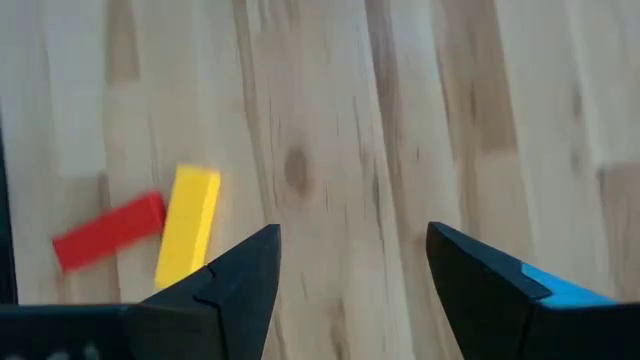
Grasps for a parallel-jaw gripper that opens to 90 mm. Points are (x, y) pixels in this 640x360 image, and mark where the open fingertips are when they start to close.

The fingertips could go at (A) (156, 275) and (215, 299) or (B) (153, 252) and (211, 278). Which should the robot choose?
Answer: B

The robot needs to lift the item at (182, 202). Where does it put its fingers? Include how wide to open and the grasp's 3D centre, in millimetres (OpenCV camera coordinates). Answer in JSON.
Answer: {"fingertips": [[162, 219], [224, 237]], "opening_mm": 51, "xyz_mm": [-100, 35, 241]}

